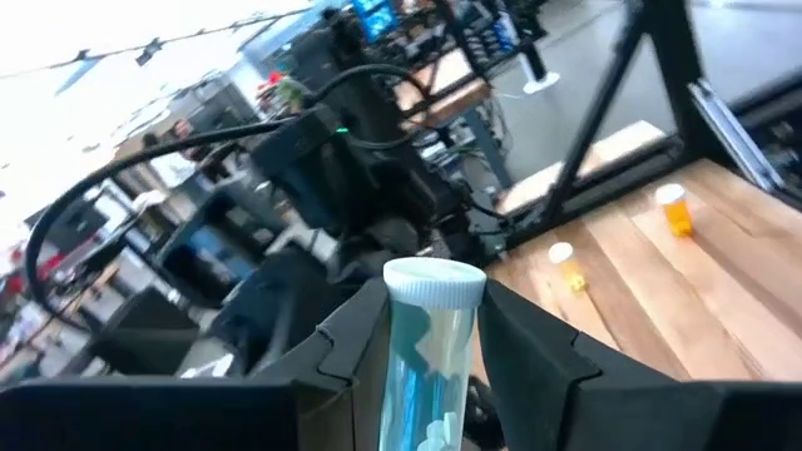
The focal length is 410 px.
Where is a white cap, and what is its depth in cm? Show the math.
Pixel: (430, 282)
Edges: (384, 279), (484, 286)
Span in the image = √((484 - 384)² + (286 - 279)²) = 100 px
True span ≈ 2.4 cm
Distance from the camera = focal length × true span / span in the image = 410 × 2.4 / 100 = 9.8 cm
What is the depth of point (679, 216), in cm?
46.1
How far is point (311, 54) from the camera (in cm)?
43.2
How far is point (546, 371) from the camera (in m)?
0.07
